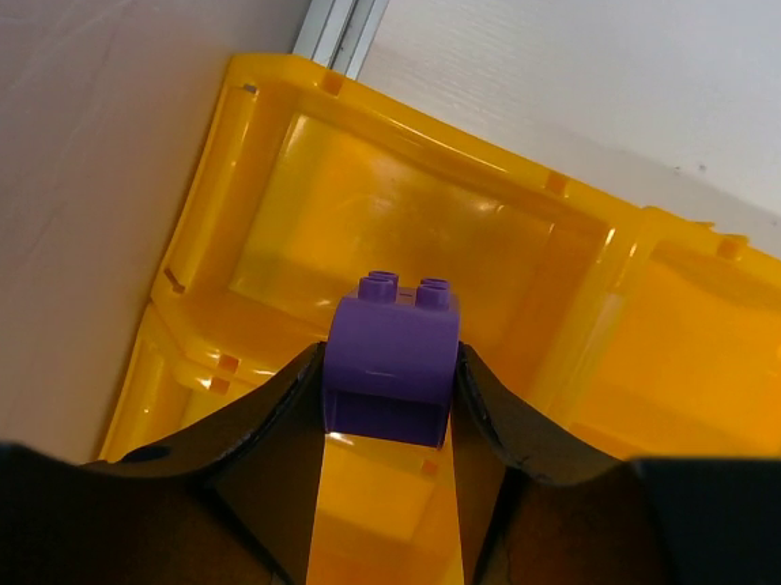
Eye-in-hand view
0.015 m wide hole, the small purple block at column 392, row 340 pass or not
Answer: no
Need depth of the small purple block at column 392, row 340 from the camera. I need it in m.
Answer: 0.132
